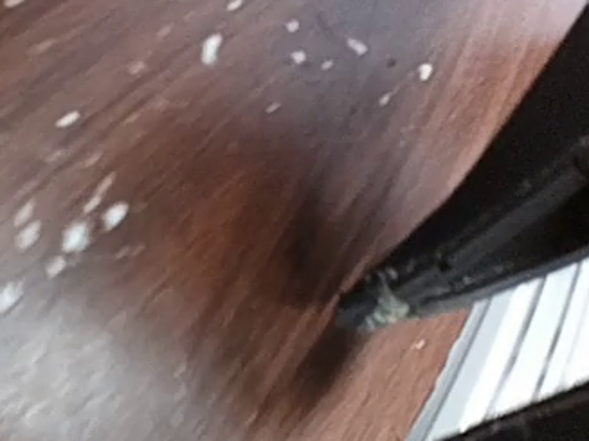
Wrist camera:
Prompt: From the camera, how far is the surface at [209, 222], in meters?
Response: 0.113 meters.

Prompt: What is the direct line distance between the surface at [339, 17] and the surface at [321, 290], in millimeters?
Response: 68 millimeters.

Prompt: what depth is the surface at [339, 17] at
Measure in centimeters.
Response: 14.6 centimeters.

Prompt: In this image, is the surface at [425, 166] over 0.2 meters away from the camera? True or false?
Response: False.

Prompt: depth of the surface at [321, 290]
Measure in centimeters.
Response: 13.4 centimeters.

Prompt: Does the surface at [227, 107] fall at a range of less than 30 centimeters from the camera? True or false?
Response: True.

